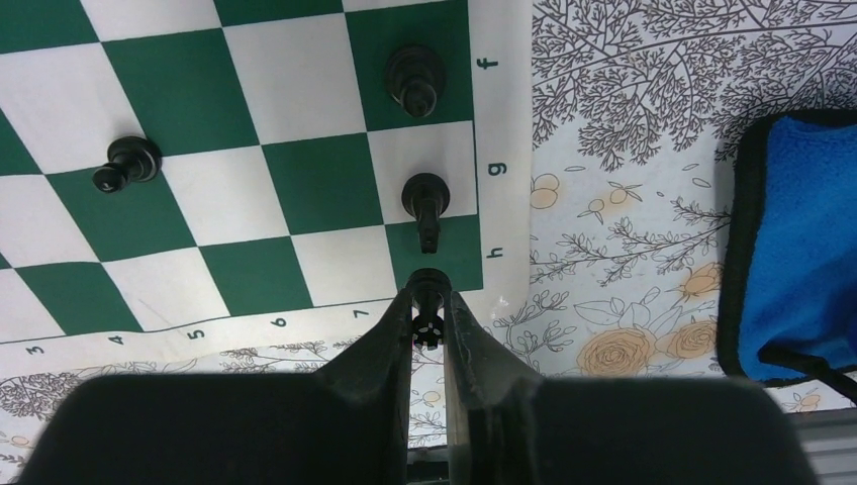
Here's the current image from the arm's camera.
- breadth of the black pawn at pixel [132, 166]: 2 cm
